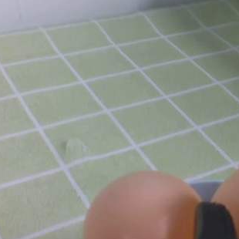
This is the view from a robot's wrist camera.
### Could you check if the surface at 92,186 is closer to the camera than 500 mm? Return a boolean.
True

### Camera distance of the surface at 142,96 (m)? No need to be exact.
0.39 m

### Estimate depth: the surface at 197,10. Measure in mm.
535 mm

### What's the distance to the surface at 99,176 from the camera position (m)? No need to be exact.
0.30 m

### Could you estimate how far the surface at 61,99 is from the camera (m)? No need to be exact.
0.37 m

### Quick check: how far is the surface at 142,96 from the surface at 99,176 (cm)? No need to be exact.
10 cm

